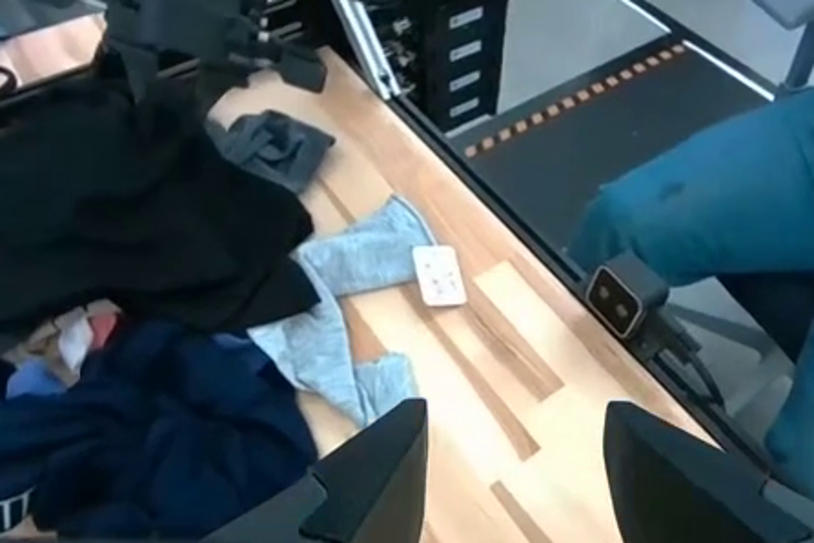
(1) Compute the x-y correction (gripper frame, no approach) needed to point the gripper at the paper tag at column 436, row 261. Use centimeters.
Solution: Go 3.3 cm left and 5.5 cm down.
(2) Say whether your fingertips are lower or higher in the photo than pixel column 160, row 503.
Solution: The fingertips are higher in the photo.
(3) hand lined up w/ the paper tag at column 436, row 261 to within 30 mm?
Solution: No.
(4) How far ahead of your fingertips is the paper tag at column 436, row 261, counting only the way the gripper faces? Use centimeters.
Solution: 34.4 cm ahead.
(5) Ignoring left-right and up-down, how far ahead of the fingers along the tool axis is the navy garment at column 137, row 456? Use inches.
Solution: 7.1 in more.
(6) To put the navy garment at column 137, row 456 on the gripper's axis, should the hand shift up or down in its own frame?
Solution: Move down.
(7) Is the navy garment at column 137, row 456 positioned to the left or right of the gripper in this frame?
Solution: The answer is left.
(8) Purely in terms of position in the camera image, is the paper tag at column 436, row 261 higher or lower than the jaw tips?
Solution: In the camera image, the paper tag at column 436, row 261 appears higher than the jaw tips.
